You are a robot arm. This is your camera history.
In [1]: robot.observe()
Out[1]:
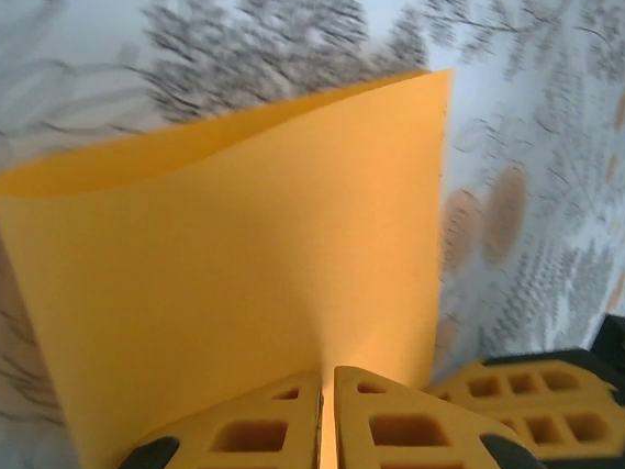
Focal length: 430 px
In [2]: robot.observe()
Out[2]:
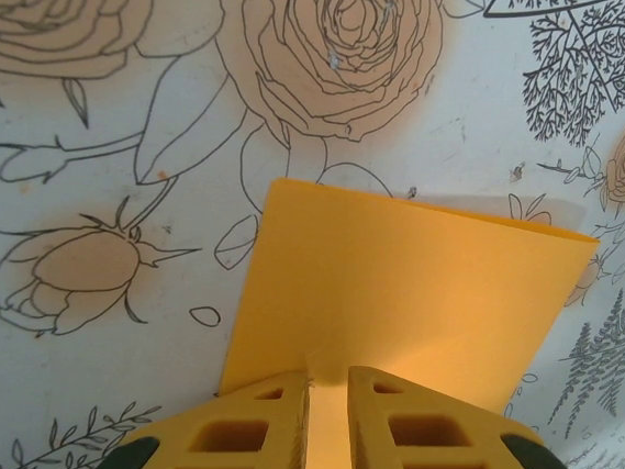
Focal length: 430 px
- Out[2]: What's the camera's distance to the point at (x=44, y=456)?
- It's 0.072 metres away.
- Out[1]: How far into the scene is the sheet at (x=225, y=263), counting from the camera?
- Approximately 0.072 metres.
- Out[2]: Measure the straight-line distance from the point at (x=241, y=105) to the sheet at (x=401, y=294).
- approx 0.054 metres
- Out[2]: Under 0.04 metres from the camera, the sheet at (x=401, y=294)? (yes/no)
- no
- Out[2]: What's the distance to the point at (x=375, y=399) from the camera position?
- Estimated at 0.075 metres.
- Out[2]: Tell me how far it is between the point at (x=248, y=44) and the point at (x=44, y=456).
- ~0.073 metres
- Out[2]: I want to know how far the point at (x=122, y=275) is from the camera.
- Depth: 0.066 metres.
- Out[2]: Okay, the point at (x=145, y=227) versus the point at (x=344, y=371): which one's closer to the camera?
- The point at (x=145, y=227) is closer to the camera.
